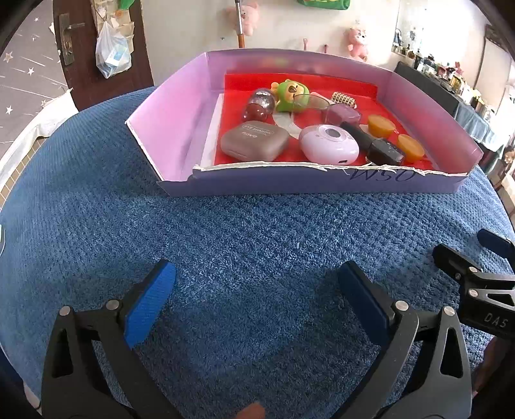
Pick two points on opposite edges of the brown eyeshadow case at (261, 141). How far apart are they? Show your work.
Physical size ≈ 5.5 cm
Edges: (220, 141), (287, 141)
Size in the image = 287 - 220 = 67 px
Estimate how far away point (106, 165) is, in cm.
17.1
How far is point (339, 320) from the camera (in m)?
0.091
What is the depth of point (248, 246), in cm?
12.0
